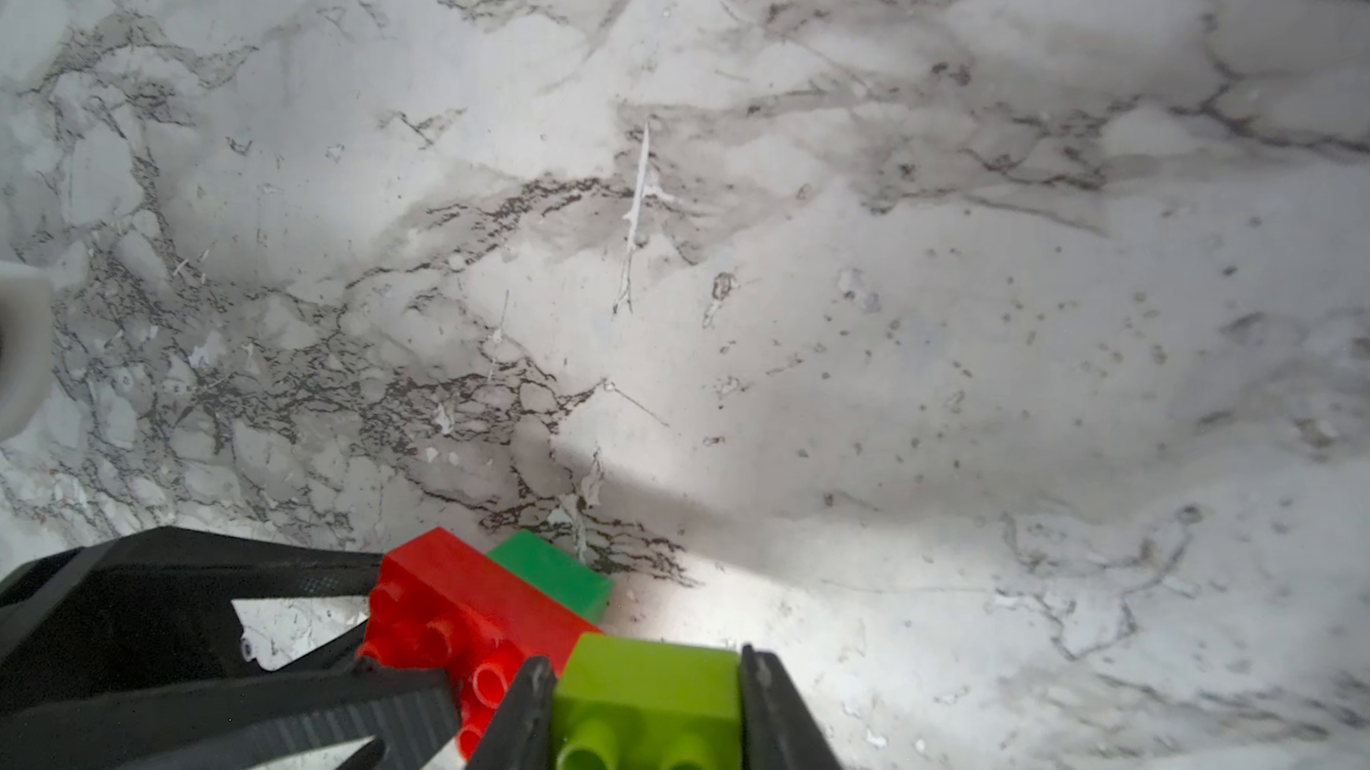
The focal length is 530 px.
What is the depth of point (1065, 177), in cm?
11.2
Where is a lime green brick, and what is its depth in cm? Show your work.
Pixel: (644, 700)
Edge pixels: (553, 748), (740, 753)
Span in pixels = sqrt((740 - 553)**2 + (753 - 748)**2) = 187 px
Physical span ~ 2.7 cm
Depth = focal length * physical span / span in pixels = 530 * 2.7 / 187 = 7.7 cm
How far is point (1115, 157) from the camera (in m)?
0.109
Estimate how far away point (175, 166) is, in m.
0.212
